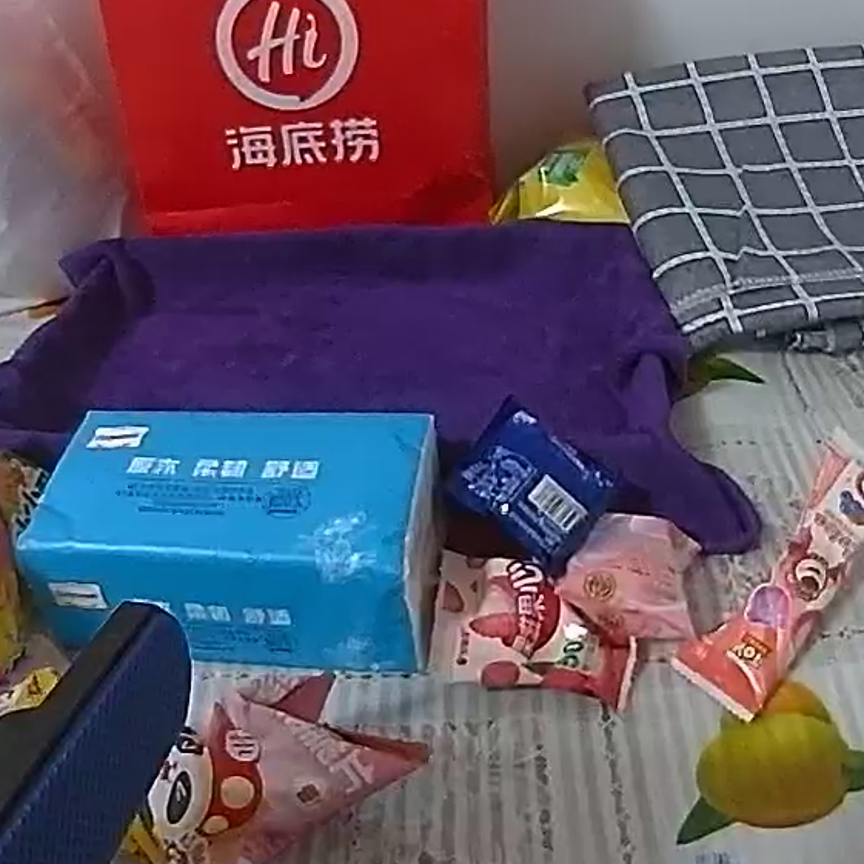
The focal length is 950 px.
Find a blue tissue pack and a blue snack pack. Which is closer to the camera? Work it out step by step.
Blue tissue pack: pixel (282, 535), depth ≈ 31.3 cm
Blue snack pack: pixel (521, 479), depth ≈ 36.2 cm
Comparison: 31.3 < 36.2
Answer: blue tissue pack
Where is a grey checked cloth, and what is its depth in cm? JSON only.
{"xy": [821, 194], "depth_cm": 57.1}
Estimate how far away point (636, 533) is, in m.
0.360
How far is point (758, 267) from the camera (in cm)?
51.1
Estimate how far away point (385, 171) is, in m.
0.558
